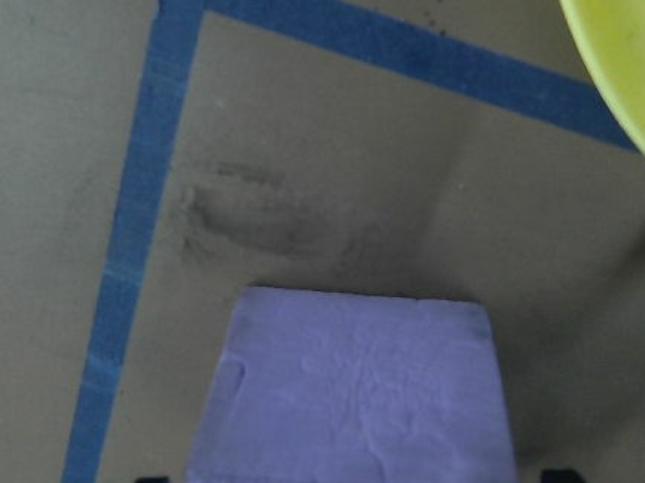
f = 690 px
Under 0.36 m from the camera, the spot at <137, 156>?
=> Yes
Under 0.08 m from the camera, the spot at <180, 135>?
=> No
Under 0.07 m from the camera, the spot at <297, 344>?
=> No
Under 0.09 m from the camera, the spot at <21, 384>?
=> No
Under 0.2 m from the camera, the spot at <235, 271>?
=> Yes
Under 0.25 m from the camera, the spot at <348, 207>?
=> Yes
